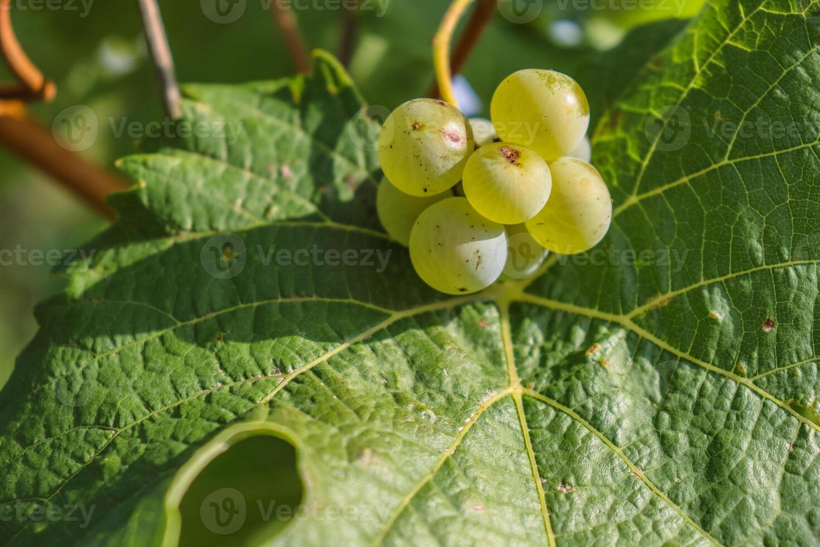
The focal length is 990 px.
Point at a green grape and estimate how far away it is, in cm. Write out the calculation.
Pixel: (425, 147)
Endpoints: (401, 190), (447, 103)
Apparent size = √((447 - 401)² + (190 - 103)²) = 98 px
Physical size ≈ 1.4 cm
Depth = focal length × physical size / apparent size = 990 × 1.4 / 98 = 14.1 cm
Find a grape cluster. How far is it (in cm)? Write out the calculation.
Pixel: (493, 183)
Endpoints: (381, 222), (588, 148)
Apparent size = √((588 - 381)² + (222 - 148)²) = 220 px
Physical size ≈ 3.2 cm
Depth = focal length × physical size / apparent size = 990 × 3.2 / 220 = 14.4 cm
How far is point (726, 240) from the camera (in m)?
0.15
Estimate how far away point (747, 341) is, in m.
0.15
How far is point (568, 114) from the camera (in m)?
0.14
